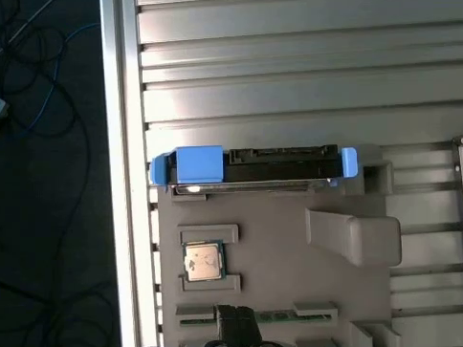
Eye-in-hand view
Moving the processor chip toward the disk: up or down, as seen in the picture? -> up
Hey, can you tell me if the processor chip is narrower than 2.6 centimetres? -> No.
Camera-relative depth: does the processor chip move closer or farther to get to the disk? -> closer
